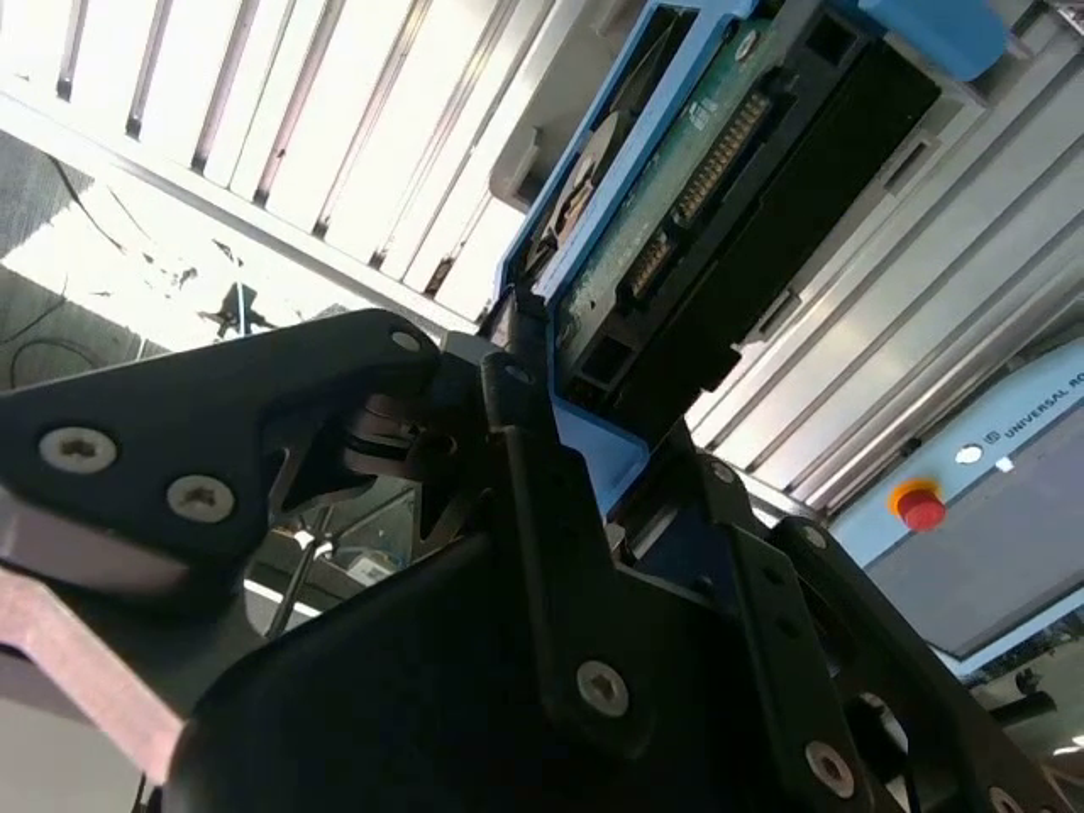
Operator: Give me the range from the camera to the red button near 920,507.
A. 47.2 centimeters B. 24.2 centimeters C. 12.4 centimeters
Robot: A. 47.2 centimeters
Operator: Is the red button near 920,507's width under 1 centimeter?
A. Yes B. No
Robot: B. No
